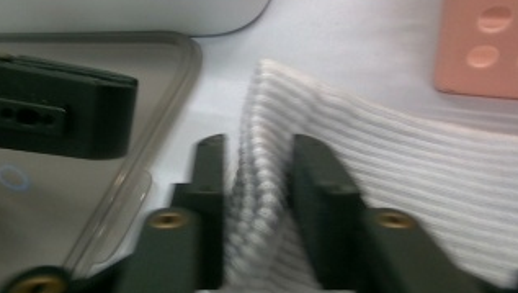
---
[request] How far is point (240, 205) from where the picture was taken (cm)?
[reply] 9.3
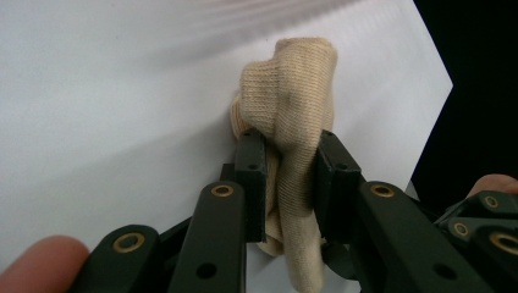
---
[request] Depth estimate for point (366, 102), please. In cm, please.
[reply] 19.9
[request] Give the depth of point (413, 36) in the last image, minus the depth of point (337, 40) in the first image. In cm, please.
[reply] 11.6
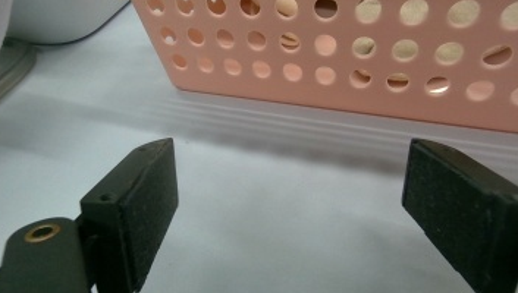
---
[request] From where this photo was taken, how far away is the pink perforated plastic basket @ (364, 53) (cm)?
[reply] 12.7
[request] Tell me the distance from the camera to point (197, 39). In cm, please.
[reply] 15.1
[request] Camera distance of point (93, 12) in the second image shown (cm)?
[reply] 9.2
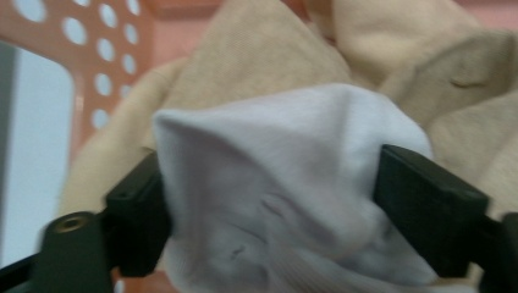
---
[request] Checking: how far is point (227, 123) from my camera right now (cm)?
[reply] 8.3
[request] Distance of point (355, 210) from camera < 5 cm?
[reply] No
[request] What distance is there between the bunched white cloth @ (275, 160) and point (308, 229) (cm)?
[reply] 2.5
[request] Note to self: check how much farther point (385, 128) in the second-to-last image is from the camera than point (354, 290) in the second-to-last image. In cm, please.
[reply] 4.2
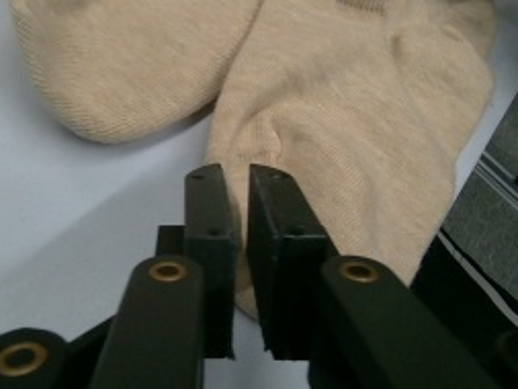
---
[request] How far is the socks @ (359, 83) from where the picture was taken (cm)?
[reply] 14.5
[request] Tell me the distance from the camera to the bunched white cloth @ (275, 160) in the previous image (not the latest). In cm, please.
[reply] 8.2
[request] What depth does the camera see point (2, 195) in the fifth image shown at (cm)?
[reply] 9.3
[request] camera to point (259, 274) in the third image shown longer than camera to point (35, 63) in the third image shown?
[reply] No
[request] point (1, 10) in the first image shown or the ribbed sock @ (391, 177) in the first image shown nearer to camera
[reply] ribbed sock @ (391, 177) in the first image shown
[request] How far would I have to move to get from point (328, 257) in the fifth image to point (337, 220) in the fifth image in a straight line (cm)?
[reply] 3.6
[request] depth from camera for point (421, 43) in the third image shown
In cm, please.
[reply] 11.4
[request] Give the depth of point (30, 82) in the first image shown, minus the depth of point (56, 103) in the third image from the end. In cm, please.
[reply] -10.6
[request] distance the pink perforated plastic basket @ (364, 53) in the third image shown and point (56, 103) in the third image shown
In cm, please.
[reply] 17.9
